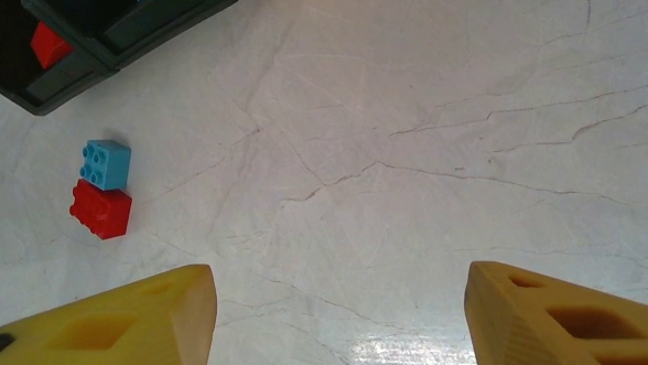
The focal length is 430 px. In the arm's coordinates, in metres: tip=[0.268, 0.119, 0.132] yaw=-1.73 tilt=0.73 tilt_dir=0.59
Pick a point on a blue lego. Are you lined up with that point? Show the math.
Blue lego: at (106, 167)
Where the gripper would land if lowered vertically: (479, 211)
Offset right in the image ≈ -0.271 m
Offset up in the image ≈ 0.017 m
Image right, in the arm's axes = (cos(yaw), sin(yaw)) = (cos(-1.73), sin(-1.73)) = (-0.159, -0.987)
Image up, in the arm's axes = (-sin(yaw), cos(yaw)) = (0.987, -0.159)
Move = offset right * image right + offset up * image up = -0.271 * (-0.159, -0.987) + 0.017 * (0.987, -0.159) = (0.060, 0.265) m
Target = tip + move = (0.268, 0.119) + (0.060, 0.265) = (0.328, 0.384) m
Distance to move = sqrt(0.060^2 + 0.265^2) = 0.272 m
Lined up (within 0.02 m)? 0.272 >= 0.02, so no
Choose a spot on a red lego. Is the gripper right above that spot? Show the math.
Red lego: at (98, 210)
Where the gripper would land if lowered vertically: (479, 211)
Offset right in the image ≈ -0.281 m
Offset up in the image ≈ -0.016 m
Image right, in the arm's axes = (cos(yaw), sin(yaw)) = (cos(-1.73), sin(-1.73)) = (-0.159, -0.987)
Image up, in the arm's axes = (-sin(yaw), cos(yaw)) = (0.987, -0.159)
Move = offset right * image right + offset up * image up = -0.281 * (-0.159, -0.987) + (-0.016) * (0.987, -0.159) = (0.029, 0.280) m
Target = tip + move = (0.268, 0.119) + (0.029, 0.280) = (0.297, 0.399) m
Distance to move = sqrt(0.029^2 + 0.280^2) = 0.281 m
Lined up (within 0.02 m)? 0.281 >= 0.02, so no
